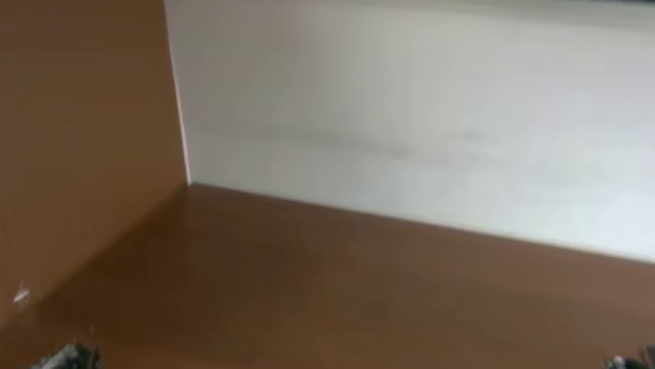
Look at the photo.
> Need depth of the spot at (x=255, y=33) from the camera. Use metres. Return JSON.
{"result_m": 0.875}
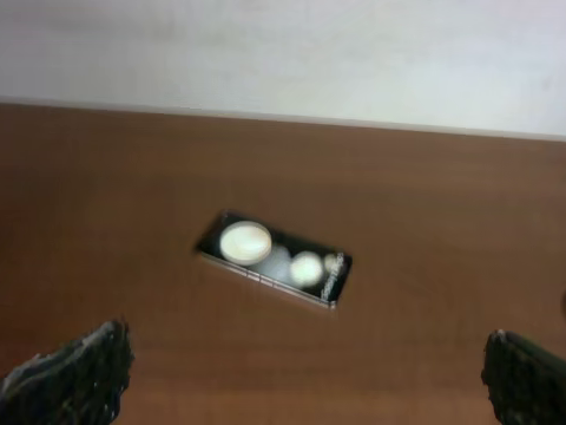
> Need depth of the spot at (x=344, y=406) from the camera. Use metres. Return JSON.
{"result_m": 0.321}
